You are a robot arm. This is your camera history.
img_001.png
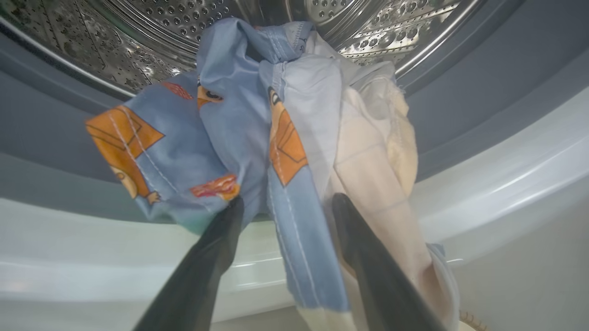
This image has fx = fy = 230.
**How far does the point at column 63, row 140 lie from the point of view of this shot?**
The camera is 4.3 inches from the point at column 63, row 140.

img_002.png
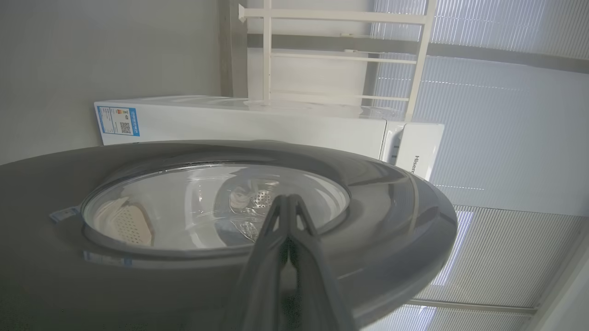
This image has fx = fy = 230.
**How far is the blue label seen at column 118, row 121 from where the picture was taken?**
Its depth is about 21.0 inches.

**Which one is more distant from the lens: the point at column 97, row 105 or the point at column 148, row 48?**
It would be the point at column 148, row 48.

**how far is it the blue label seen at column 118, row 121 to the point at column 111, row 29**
I'd say 8.8 inches.

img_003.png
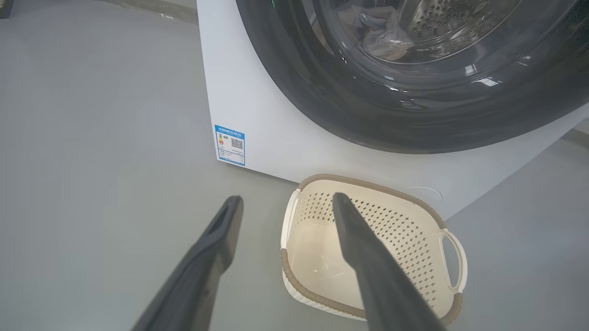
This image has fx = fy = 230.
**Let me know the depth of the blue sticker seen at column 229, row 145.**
That's 19.4 inches.

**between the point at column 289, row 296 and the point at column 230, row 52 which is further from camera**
The point at column 289, row 296 is further away.

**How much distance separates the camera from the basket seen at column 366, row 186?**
I'd estimate 16.7 inches.

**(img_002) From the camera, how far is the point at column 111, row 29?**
Its depth is about 20.4 inches.

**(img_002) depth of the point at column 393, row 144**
Depth: 17.9 inches.

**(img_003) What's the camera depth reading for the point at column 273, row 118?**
Somewhere near 16.1 inches.

